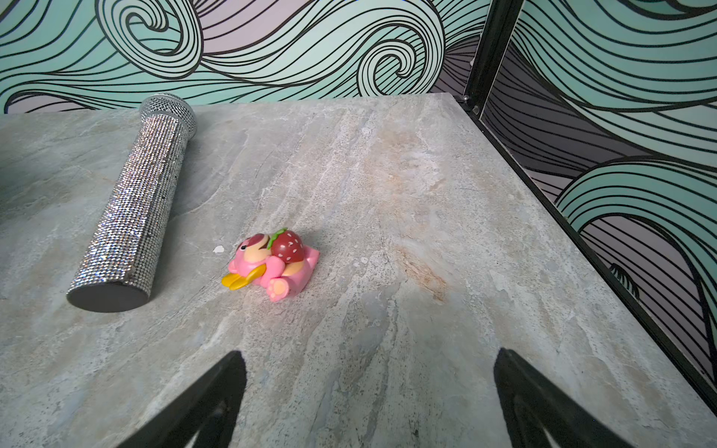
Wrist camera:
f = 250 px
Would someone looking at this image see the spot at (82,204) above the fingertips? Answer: Yes.
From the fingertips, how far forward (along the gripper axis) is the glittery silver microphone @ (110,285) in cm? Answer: The glittery silver microphone @ (110,285): 6.5 cm.
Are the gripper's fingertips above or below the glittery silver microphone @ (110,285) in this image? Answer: In the image, the gripper's fingertips are below the glittery silver microphone @ (110,285).
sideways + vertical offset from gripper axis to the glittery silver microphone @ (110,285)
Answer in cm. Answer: It's 16.5 cm to the left and 2.0 cm down in the gripper's frame.
